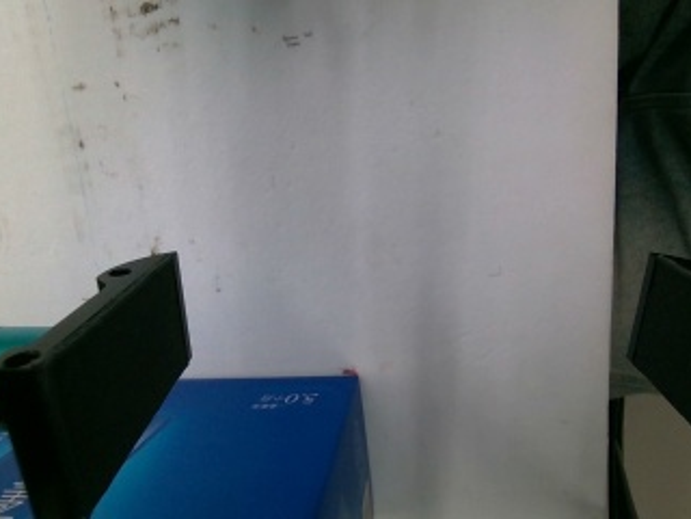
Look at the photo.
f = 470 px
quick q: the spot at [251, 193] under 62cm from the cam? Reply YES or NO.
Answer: YES.
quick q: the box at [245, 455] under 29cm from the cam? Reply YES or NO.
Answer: YES.
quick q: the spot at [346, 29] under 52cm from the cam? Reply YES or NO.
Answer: YES.
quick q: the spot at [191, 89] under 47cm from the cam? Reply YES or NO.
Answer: YES.
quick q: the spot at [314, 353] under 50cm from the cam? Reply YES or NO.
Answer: YES.
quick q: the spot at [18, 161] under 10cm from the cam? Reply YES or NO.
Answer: NO.
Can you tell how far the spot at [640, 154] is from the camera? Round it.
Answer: About 36cm.
